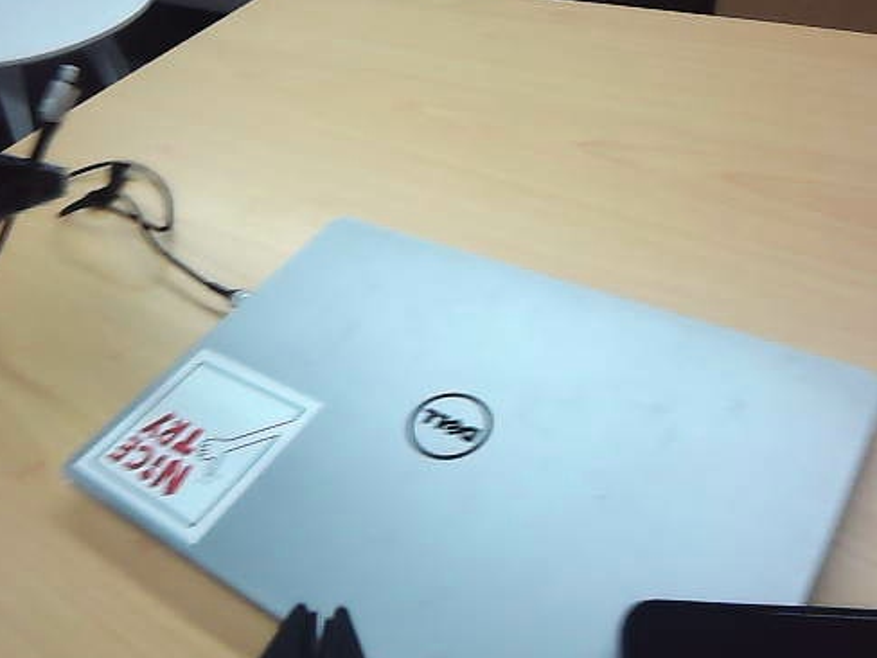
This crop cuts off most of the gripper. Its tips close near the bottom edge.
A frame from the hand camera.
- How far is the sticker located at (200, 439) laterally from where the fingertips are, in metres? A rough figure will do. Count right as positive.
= -0.10
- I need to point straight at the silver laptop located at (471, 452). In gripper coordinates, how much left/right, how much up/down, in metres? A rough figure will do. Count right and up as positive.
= +0.04, -0.16
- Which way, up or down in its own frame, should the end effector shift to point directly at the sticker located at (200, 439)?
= down
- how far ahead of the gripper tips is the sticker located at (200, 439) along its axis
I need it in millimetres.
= 251
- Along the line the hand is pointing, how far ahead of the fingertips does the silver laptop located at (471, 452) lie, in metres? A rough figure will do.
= 0.23
